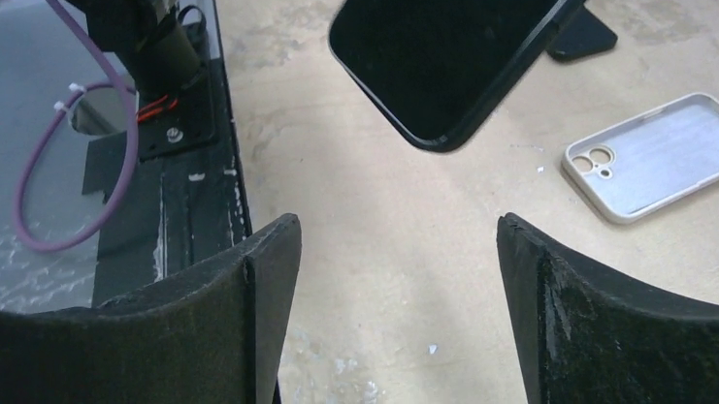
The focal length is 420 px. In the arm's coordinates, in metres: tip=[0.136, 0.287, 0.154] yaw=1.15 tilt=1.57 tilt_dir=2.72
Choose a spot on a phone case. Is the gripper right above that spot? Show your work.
Phone case: at (663, 154)
Spot straight below the gripper: (421, 346)
Offset right in the picture ≈ 0.198 m
Offset up in the picture ≈ 0.140 m
Picture right, in the arm's axes = (cos(yaw), sin(yaw)) = (cos(1.15), sin(1.15)) = (0.408, 0.913)
Picture up, in the arm's axes = (-sin(yaw), cos(yaw)) = (-0.913, 0.408)
Move = offset right × picture right + offset up × picture up = 0.198 × (0.408, 0.913) + 0.140 × (-0.913, 0.408) = (-0.047, 0.238) m
New position = tip + move = (0.136, 0.287) + (-0.047, 0.238) = (0.089, 0.525) m
Distance to move = √((-0.047)² + 0.238²) = 0.243 m
Lined up (within 0.02 m)? 0.243 ≥ 0.02, so no
